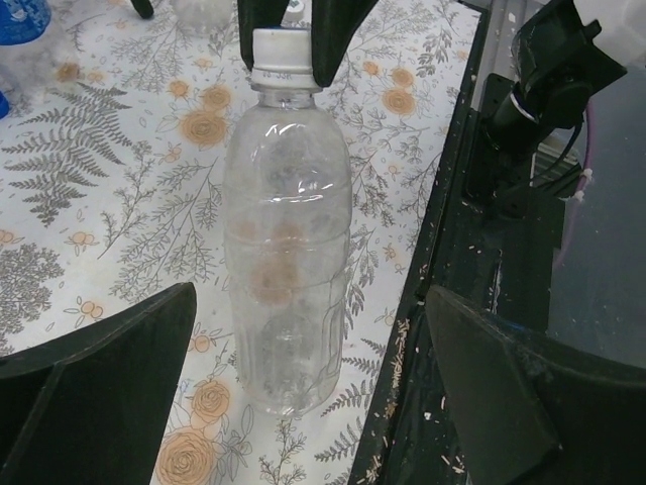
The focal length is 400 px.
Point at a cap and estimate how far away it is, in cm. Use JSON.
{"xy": [281, 50], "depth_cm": 15.9}
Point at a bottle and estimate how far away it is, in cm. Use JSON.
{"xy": [288, 181], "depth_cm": 17.2}
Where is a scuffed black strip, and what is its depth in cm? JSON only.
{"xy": [400, 401], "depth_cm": 32.2}
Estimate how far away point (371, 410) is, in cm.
31.1
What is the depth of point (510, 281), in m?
0.380
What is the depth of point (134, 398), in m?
0.102
